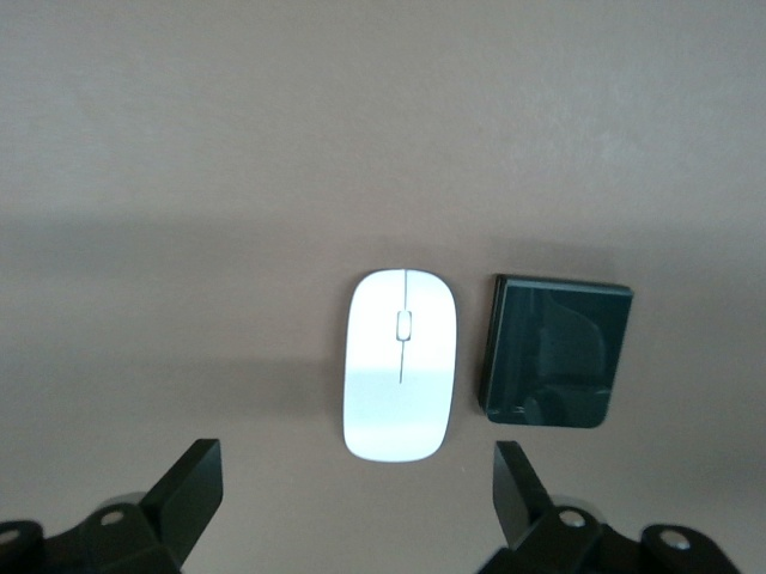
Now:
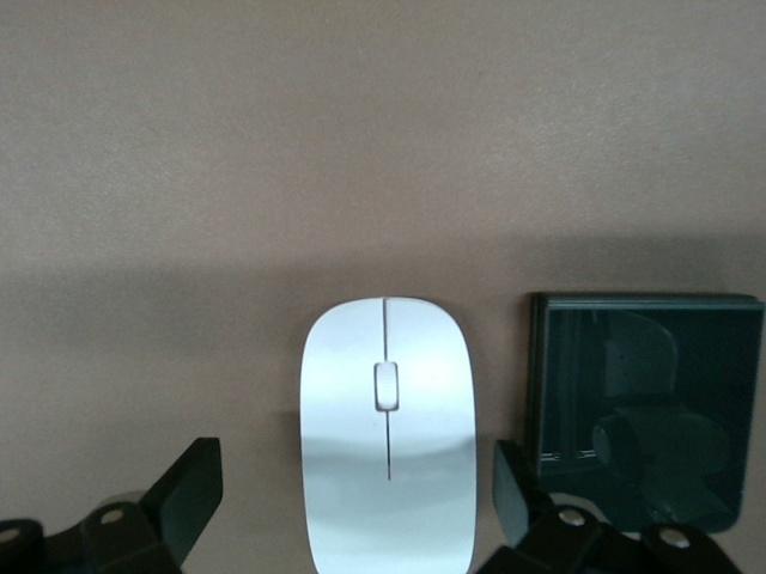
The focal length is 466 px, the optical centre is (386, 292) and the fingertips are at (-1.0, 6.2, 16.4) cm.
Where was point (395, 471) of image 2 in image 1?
[404, 379]
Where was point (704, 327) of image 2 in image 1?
[597, 305]
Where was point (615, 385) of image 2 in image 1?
[546, 351]
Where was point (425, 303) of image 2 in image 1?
[431, 275]
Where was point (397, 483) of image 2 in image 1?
[405, 386]
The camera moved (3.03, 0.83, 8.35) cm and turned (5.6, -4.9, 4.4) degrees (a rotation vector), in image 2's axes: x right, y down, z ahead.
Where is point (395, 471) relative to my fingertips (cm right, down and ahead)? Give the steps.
Match in image 1: (404, 379)
Lens distortion: small
With the camera's turn undone = (404, 379) rotated by (-5.6, 4.9, -4.4) degrees = (454, 425)
Parallax in x = 454 - 395 = 59 px
Pixels from centre = 454 - 386 = 68 px
Depth = (focal length · move right - pixels from centre · move ahead) / parallax = (466 · 3.03 - 68 · 8.35) / 59 = (1411.98 - 567.8) / 59 = 844.18 / 59 = 14.3 cm
Right of the camera = (x - centre x) · depth / focal length = (395 - 386) · 14.3 / 466 = 0.3 cm
Down from the camera = (y - centre y) · depth / focal length = (471 - 292) · 14.3 / 466 = 5.5 cm
From the fingertips = (right, down, depth) - fingertips = (0.3, 5.5, 14.3) - (-1.0, 6.2, 16.4) = (1.3, -0.7, -2.1) cm
If I closed now, would that point be between the fingertips? yes
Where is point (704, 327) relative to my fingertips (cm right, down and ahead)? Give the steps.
Match in image 1: (597, 305)
Lens distortion: small
With the camera's turn undone = (597, 305) rotated by (-5.6, 4.9, -4.4) degrees = (651, 334)
Parallax in x = 651 - 704 = -53 px
Pixels from centre = 651 - 386 = 265 px
Depth = (focal length · move right - pixels from centre · move ahead) / parallax = (466 · 3.03 - 265 · 8.35) / (-53) = (1411.98 - 2212.75) / (-53) = -800.77 / (-53) = 15.1 cm
Right of the camera = (x - centre x) · depth / focal length = (704 - 386) · 15.1 / 466 = 10.3 cm
Down from the camera = (y - centre y) · depth / focal length = (327 - 292) · 15.1 / 466 = 1.1 cm
From the fingertips = (right, down, depth) - fingertips = (10.3, 1.1, 15.1) - (-1.0, 6.2, 16.4) = (11.3, -5.1, -1.3) cm
If I closed now, would that point be between the fingertips? no
